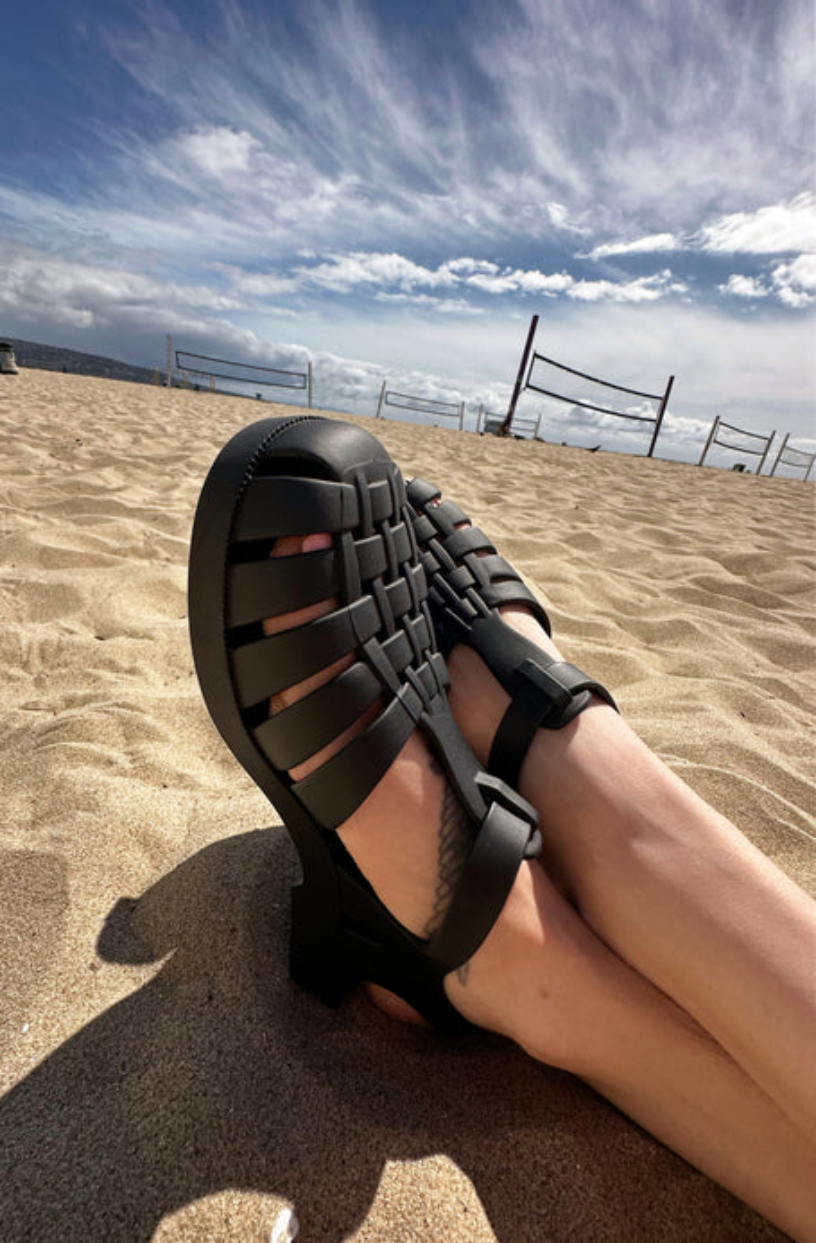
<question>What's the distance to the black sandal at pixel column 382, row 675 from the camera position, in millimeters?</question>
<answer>About 278 mm.</answer>
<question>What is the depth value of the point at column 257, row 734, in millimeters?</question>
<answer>About 268 mm.</answer>
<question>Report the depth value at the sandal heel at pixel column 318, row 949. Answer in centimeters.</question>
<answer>About 28.5 cm.</answer>
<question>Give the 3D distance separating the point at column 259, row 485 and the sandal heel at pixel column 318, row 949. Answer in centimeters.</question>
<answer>About 17.8 cm.</answer>
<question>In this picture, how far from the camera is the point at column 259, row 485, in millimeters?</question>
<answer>About 266 mm.</answer>
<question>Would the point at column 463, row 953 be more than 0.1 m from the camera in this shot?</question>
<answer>Yes.</answer>
